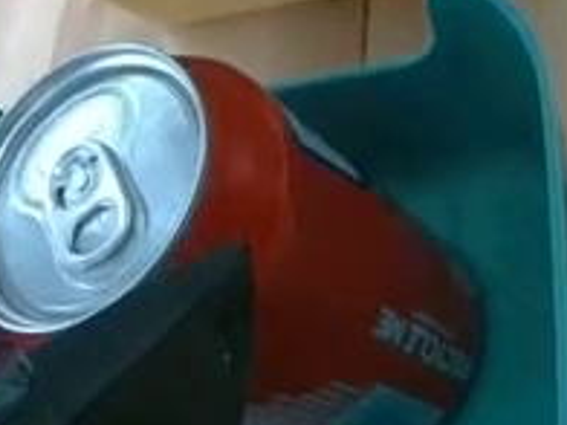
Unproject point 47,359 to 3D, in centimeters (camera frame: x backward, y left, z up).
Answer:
(-8.1, 1.9, -1.2)

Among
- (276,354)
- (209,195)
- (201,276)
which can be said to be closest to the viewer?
(201,276)

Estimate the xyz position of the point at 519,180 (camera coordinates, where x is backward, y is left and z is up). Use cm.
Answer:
(-25.7, -6.6, 0.9)

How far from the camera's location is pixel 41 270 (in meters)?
0.168

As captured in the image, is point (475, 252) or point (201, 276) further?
point (475, 252)

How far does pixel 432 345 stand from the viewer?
0.217m

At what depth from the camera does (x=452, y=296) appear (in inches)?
9.06

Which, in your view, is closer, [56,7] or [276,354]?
[276,354]

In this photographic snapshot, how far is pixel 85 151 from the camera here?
0.564 ft

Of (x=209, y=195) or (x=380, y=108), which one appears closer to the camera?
(x=209, y=195)

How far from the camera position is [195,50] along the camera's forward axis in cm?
35.2

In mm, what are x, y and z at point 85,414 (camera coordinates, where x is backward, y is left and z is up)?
(-71, 14, -14)

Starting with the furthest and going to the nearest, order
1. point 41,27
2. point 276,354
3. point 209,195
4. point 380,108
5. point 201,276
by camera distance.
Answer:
point 41,27
point 380,108
point 276,354
point 209,195
point 201,276

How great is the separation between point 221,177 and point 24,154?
43mm

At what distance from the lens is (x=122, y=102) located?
17.3 centimetres

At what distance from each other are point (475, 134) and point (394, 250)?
0.207 feet

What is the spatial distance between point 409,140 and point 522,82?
0.056m

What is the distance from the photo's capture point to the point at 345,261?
184mm

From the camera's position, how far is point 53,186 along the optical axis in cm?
17.4

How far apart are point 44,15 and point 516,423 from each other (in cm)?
27.1

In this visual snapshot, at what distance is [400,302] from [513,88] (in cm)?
6.0

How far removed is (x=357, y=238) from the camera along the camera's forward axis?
0.188 meters
